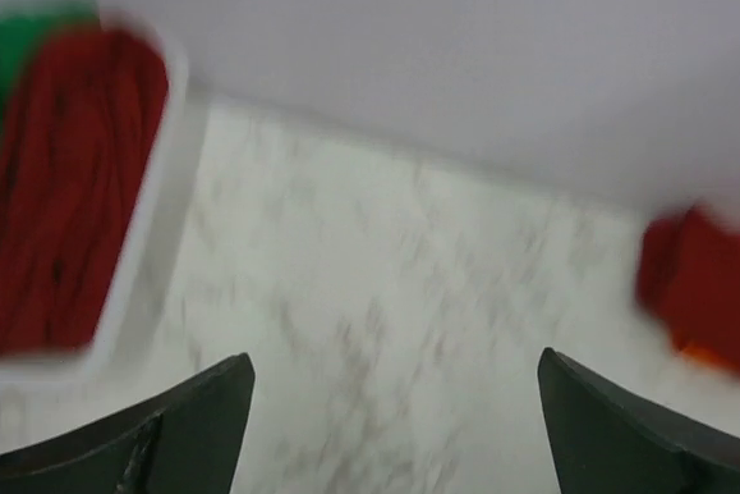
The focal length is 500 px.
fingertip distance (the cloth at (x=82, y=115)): 40 centimetres
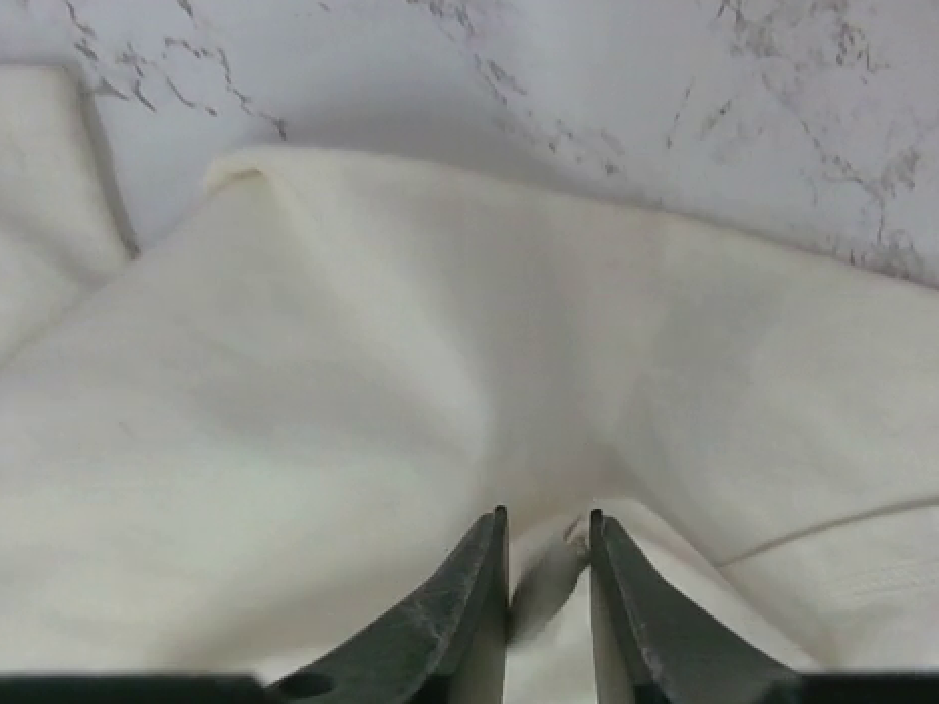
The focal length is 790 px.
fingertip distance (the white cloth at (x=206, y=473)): 9 centimetres
